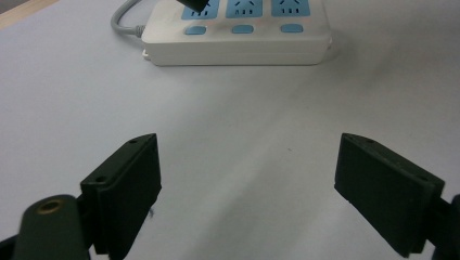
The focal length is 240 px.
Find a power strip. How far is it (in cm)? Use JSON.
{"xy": [244, 31], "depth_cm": 20.2}
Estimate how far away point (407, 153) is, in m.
0.159
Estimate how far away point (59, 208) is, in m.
0.061
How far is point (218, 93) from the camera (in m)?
0.204
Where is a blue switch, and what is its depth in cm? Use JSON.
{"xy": [193, 29], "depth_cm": 20.8}
